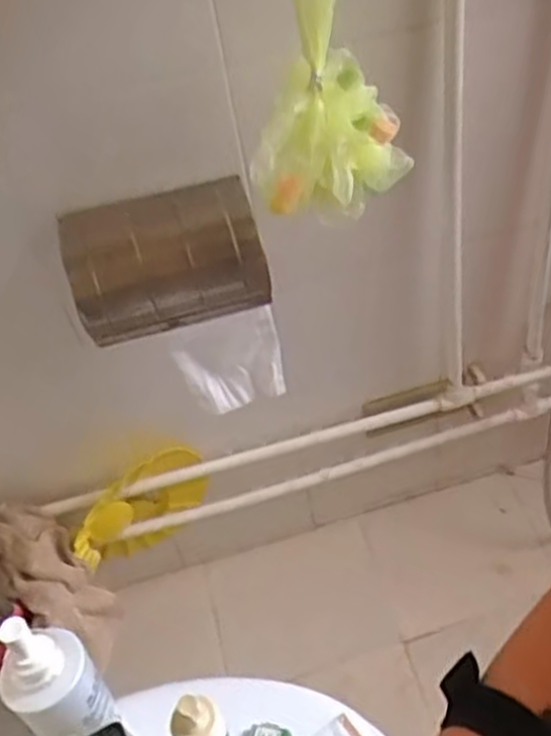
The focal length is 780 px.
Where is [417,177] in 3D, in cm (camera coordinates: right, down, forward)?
(17.5, -23.5, 94.5)

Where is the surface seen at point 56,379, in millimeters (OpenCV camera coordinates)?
(-349, 16, 1285)

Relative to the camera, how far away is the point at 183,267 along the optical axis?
84.9 centimetres

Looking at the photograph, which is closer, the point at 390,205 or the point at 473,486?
the point at 390,205

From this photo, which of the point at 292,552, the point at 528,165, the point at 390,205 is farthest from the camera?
the point at 292,552

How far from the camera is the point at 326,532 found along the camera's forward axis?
158.5 cm

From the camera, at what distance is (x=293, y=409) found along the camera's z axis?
1342 mm

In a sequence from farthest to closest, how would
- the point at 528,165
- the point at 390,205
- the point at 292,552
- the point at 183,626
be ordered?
1. the point at 292,552
2. the point at 183,626
3. the point at 528,165
4. the point at 390,205

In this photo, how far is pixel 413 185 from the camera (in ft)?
3.15

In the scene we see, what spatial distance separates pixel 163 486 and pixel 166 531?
0.423 ft

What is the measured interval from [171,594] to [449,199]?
33.90 inches

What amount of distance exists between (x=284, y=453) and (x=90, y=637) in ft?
1.30

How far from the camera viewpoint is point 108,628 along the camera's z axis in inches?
50.12

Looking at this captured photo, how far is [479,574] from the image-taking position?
1.60m

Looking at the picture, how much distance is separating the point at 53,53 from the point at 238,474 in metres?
0.70

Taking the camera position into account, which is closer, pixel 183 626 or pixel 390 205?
pixel 390 205

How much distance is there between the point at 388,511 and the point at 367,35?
0.97 meters

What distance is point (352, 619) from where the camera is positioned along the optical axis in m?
1.55

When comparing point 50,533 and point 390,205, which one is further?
point 50,533

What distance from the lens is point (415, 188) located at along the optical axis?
96.6 cm

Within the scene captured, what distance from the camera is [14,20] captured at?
2.872ft

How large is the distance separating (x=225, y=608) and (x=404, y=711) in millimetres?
370

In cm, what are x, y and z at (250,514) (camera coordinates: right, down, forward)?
(-4.6, 27.8, 153.5)
